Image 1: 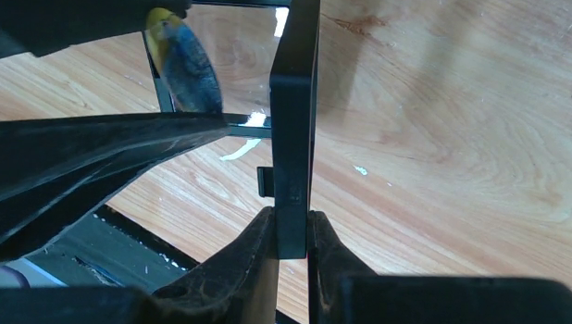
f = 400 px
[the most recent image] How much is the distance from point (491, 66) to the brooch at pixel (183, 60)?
117 millimeters
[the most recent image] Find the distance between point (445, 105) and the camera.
168 millimeters
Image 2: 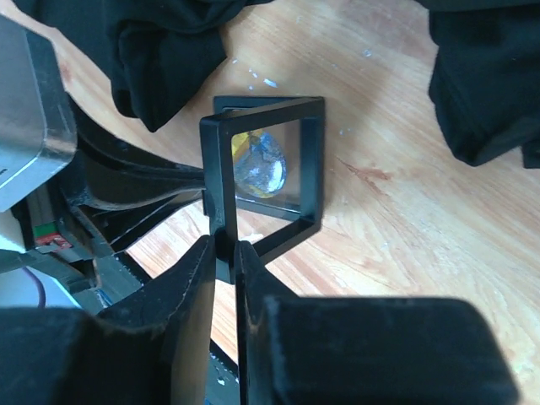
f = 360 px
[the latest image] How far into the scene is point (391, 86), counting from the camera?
174 millimeters
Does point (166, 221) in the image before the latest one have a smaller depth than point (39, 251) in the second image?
No
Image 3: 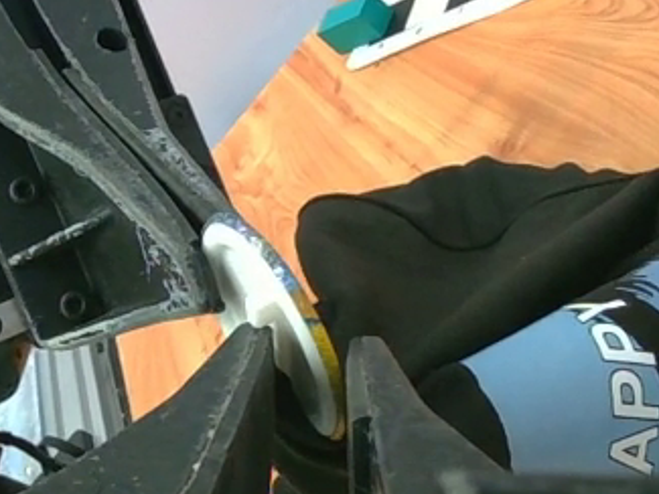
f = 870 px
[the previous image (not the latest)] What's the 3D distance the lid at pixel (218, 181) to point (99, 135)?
67 millimeters
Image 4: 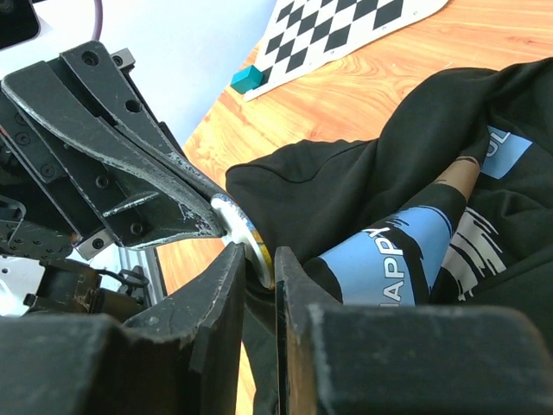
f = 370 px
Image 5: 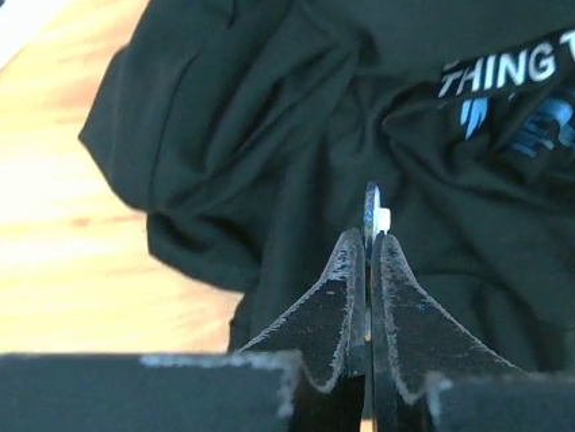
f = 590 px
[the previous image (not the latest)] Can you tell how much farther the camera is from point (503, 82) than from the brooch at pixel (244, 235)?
101 millimeters
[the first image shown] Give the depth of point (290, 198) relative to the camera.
117 millimeters
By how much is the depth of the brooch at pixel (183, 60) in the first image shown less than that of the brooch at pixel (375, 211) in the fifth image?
30 millimeters
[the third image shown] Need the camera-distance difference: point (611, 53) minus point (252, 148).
-257 millimeters
